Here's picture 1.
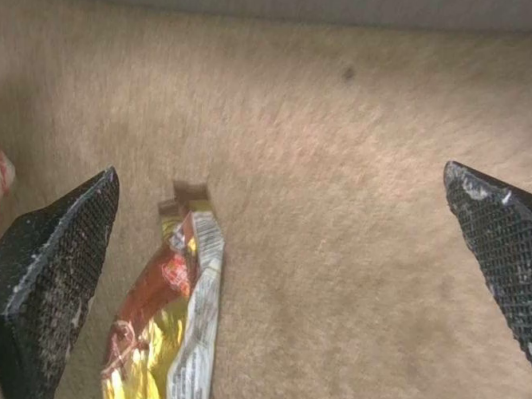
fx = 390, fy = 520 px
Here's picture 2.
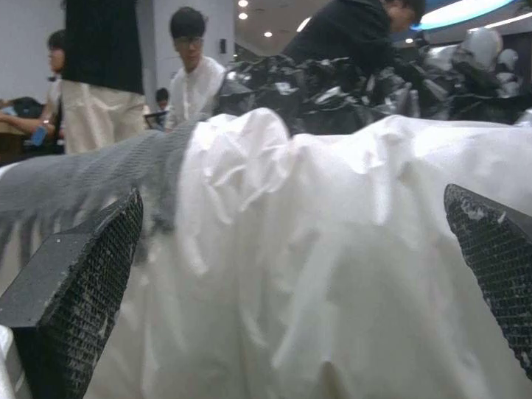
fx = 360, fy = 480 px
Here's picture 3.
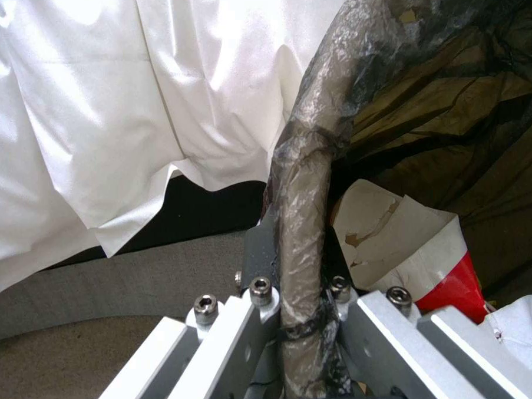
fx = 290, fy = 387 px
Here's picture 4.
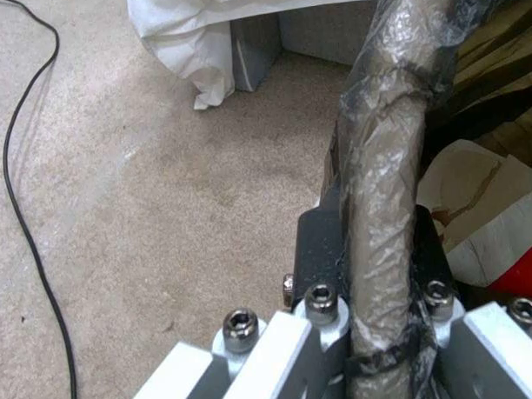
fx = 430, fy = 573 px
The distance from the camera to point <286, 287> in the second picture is 0.334 m.
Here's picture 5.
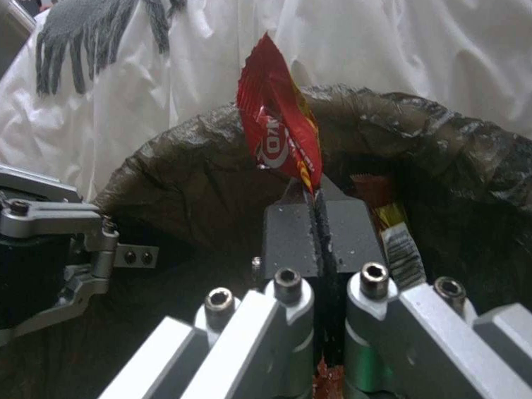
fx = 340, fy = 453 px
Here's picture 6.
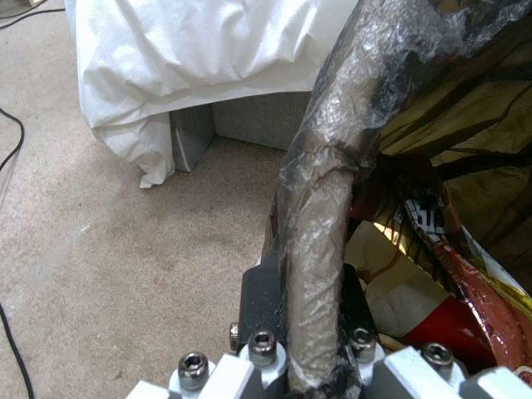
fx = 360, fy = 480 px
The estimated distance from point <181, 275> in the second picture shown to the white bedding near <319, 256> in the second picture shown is 0.169 m.
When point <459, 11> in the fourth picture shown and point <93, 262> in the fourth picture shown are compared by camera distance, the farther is point <93, 262> in the fourth picture shown.
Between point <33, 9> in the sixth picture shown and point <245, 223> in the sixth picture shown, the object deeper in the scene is point <33, 9> in the sixth picture shown.
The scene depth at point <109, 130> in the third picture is 0.278 m.
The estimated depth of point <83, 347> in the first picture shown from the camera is 0.263 m.
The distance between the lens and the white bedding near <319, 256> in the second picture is 0.317 m.
